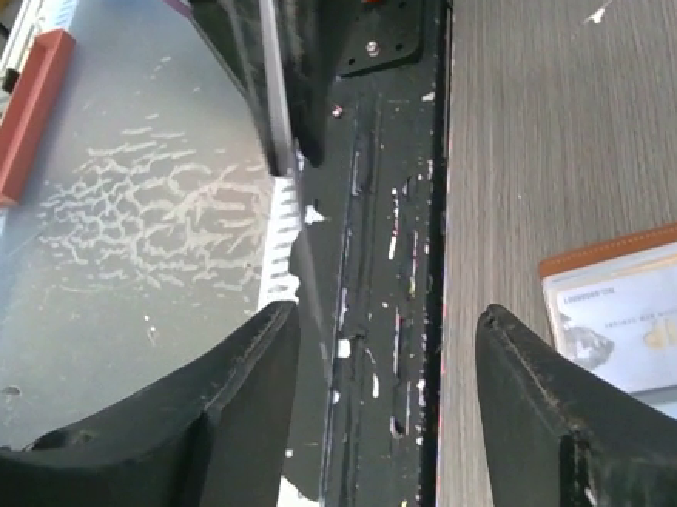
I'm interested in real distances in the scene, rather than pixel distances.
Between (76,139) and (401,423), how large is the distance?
46.4 cm

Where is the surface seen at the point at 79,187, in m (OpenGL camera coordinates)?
(-0.236, 0.062, -0.633)

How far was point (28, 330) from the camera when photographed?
587 mm

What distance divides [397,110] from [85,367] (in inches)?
12.04

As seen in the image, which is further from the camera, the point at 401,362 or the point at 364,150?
the point at 364,150

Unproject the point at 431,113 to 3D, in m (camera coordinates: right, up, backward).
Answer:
(0.063, 0.094, -0.442)

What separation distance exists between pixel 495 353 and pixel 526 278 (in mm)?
254

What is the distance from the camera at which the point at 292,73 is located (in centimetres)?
15.0

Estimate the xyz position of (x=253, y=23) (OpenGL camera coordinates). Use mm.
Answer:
(-19, 51, -149)

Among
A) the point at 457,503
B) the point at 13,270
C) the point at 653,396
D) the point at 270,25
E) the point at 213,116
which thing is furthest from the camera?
the point at 13,270

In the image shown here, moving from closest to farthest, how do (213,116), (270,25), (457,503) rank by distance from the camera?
1. (270,25)
2. (457,503)
3. (213,116)

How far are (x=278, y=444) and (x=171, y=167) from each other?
473mm

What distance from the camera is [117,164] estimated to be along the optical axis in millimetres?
614

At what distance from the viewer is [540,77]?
406mm

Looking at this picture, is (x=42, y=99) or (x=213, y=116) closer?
(x=213, y=116)

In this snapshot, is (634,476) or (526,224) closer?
(634,476)

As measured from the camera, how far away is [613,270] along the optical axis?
31.6cm

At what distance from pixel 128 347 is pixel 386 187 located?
0.23m

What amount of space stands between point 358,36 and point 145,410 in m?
0.45

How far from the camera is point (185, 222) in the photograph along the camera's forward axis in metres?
0.53

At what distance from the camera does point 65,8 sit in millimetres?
801

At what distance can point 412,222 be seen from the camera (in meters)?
0.42

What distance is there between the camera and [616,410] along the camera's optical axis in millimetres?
84
